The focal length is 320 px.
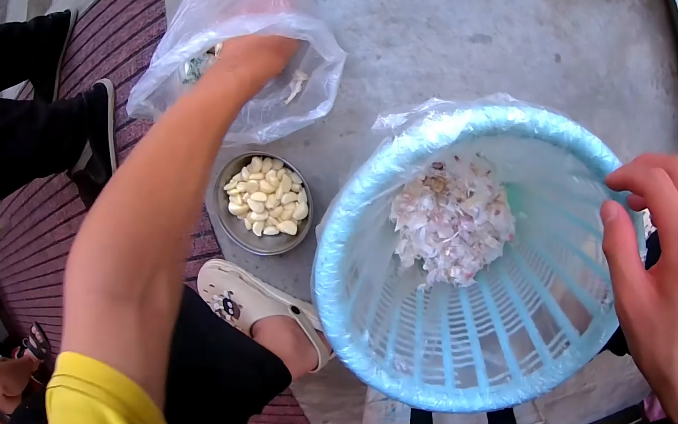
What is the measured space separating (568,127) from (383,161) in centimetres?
11.2

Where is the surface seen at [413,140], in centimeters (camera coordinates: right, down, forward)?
(3.9, -3.8, 16.5)

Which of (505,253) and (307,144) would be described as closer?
(505,253)

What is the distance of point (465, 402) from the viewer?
0.228m

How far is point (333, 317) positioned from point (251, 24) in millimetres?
239

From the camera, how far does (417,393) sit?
0.234 m

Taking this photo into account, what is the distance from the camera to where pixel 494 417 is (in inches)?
11.02

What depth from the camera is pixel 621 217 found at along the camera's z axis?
4.67 inches

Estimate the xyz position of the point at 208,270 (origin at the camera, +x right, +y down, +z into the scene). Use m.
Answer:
(-0.210, 0.089, 0.480)

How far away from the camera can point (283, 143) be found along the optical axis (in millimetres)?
431

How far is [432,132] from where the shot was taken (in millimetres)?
165

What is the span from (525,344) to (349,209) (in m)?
0.225

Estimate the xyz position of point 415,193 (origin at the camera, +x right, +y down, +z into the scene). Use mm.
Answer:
(76, -19, 312)

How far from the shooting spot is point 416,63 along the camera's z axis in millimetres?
363

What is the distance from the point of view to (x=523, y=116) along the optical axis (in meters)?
0.153

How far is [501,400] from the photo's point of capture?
0.222 metres

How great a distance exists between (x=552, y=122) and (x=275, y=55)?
0.253 metres

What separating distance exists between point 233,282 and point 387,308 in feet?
0.871

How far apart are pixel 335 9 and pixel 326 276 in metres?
0.340

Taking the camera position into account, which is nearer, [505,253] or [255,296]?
[505,253]
